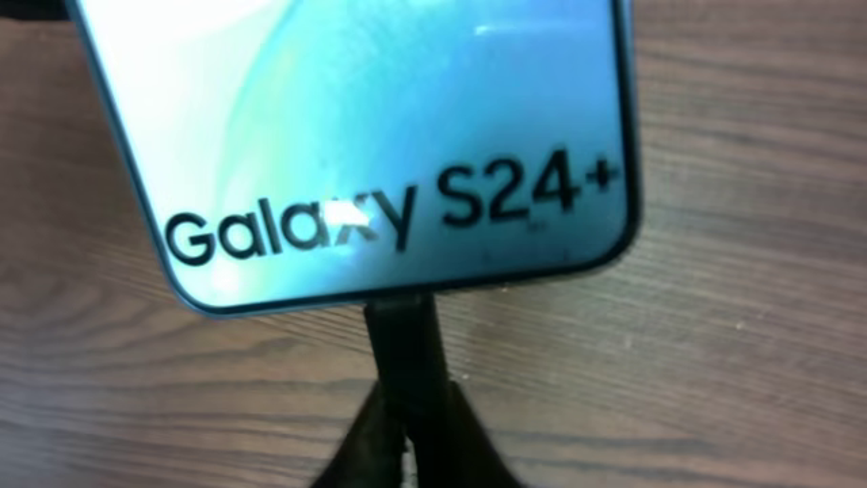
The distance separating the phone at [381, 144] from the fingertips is 60 mm.
